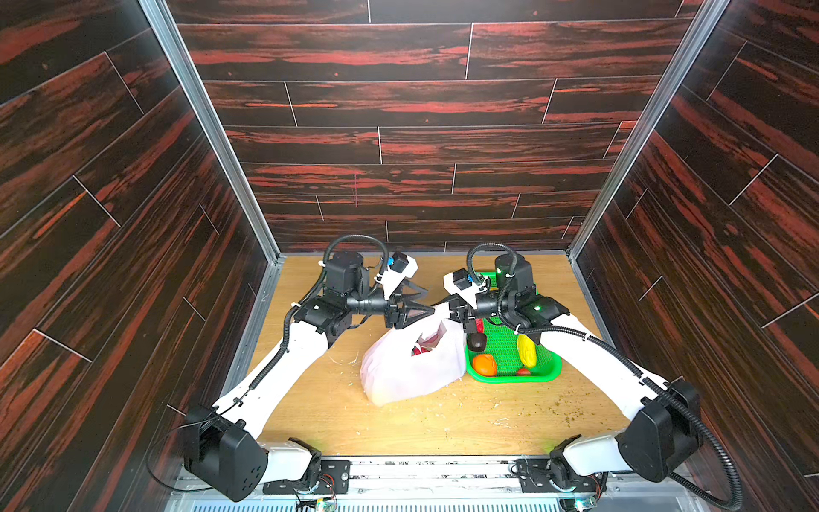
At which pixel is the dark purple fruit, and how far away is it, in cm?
(476, 342), 92.5 cm
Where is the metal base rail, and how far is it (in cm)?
(376, 486), 74.0 cm
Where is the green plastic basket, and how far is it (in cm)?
(508, 356), 94.0 cm
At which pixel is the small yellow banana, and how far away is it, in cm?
(528, 356), 89.7 cm
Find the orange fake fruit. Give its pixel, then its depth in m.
(485, 365), 0.867 m
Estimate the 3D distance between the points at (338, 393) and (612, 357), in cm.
68.0
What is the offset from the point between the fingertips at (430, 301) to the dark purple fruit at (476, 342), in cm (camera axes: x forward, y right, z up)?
25.3, 15.5, -13.4
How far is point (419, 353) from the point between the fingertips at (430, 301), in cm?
11.7
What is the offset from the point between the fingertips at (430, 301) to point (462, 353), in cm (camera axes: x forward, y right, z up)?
7.7, 8.2, -12.9
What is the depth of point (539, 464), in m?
0.76
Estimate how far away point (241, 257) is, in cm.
102.3
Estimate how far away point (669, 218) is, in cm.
79.3
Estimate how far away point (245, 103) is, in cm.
82.6
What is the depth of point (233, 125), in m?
0.86
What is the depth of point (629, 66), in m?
0.76
